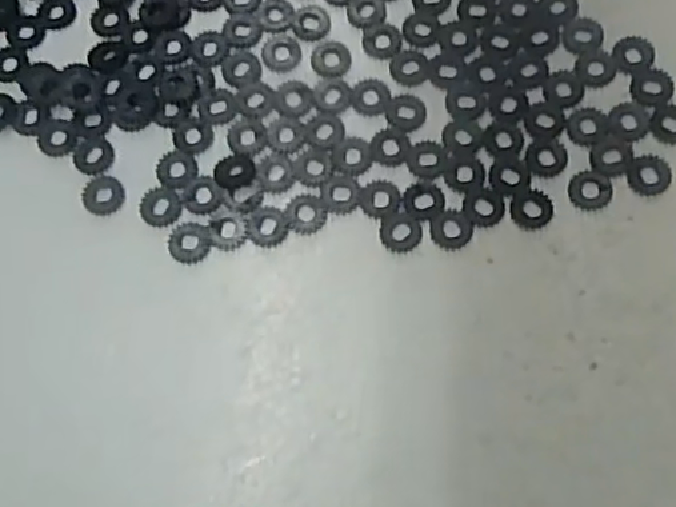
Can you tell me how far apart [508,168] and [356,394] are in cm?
7.0

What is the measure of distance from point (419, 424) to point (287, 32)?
0.363 ft

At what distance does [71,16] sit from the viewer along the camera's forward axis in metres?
0.235

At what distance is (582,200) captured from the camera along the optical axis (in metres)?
0.211

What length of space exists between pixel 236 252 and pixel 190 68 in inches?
2.13

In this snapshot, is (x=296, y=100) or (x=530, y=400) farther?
(x=296, y=100)

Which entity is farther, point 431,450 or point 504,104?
point 504,104

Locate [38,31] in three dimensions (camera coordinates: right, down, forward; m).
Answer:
(-0.084, -0.062, 0.234)

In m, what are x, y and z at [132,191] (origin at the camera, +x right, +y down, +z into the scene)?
(-0.053, -0.016, 0.218)

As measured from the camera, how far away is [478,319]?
0.676 feet

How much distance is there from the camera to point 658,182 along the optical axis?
0.208m

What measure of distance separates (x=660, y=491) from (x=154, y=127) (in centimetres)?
15.4

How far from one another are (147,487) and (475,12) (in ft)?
0.491

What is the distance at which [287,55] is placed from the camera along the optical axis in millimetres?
228

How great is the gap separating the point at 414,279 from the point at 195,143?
0.068 m

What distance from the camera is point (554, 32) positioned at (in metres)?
0.225

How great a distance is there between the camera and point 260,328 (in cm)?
20.7

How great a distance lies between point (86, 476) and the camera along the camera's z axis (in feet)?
0.661

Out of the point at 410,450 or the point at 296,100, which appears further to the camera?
the point at 296,100

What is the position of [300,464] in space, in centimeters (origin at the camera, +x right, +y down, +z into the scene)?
(-0.9, 5.0, 19.8)

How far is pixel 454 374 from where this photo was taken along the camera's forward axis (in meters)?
0.203
